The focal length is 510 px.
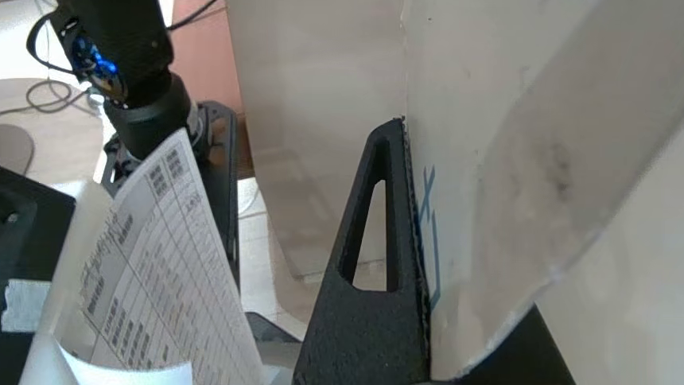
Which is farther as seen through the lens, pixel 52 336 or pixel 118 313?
pixel 118 313

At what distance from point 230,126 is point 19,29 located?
64.30 inches

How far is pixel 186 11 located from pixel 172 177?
0.761 meters

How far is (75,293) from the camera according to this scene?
0.220m

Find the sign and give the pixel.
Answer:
(500, 117)

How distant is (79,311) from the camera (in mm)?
222

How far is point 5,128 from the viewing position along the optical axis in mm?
1474

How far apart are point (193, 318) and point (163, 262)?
0.056 meters

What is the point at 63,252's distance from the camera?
226 millimetres

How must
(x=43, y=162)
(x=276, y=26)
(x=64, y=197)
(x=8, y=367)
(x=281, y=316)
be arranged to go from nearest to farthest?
(x=8, y=367), (x=64, y=197), (x=276, y=26), (x=281, y=316), (x=43, y=162)

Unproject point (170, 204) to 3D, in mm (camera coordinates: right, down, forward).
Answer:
(-103, 7, 308)

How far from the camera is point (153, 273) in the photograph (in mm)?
293

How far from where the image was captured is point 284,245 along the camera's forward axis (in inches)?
40.22

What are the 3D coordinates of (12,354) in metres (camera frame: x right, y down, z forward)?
(-0.124, 0.061, 0.197)

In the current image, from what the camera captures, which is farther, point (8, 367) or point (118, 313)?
point (118, 313)

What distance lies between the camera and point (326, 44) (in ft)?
2.319

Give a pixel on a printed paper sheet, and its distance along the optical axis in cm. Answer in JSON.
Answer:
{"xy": [166, 275], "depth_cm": 30.8}

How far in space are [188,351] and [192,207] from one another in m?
0.091

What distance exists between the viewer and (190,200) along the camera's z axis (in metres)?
0.328
